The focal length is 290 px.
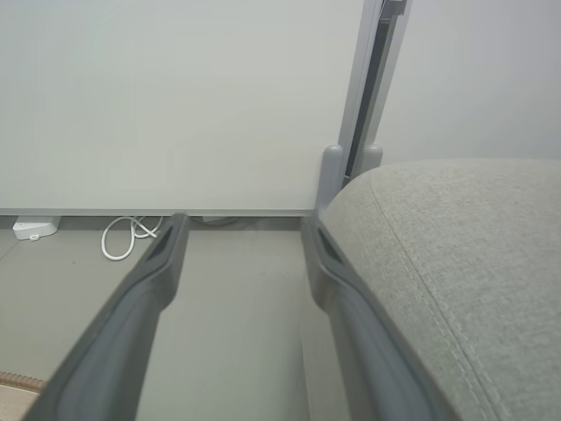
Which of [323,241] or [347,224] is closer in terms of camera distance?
[323,241]

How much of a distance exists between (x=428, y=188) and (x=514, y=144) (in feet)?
1.76

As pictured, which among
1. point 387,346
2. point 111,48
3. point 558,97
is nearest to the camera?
point 387,346

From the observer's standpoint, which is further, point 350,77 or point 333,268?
point 350,77

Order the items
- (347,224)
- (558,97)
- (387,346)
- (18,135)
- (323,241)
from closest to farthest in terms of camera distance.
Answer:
(387,346) < (323,241) < (347,224) < (18,135) < (558,97)

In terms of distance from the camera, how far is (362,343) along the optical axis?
0.213 ft

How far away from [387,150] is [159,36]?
19.02 inches

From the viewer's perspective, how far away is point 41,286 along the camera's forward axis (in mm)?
533

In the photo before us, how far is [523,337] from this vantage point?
143 mm

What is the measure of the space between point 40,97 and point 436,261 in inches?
26.11

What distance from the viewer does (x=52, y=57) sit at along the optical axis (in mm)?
442

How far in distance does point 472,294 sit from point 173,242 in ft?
0.54

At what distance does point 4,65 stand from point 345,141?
650 mm

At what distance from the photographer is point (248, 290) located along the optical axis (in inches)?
22.85

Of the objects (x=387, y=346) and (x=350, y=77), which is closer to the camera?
(x=387, y=346)

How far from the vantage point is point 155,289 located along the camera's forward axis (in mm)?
75

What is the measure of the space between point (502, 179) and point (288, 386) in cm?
39.0

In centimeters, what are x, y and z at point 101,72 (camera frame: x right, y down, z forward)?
(-31.6, -24.5, 46.7)

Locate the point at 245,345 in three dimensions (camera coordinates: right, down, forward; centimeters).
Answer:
(-6.1, 23.2, 48.7)

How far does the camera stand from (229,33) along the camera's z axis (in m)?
0.46

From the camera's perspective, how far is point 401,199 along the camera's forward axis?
0.832 feet

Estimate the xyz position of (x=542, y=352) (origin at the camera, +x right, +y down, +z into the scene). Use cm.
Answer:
(11.8, 6.4, 13.6)

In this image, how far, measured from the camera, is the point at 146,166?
580 millimetres
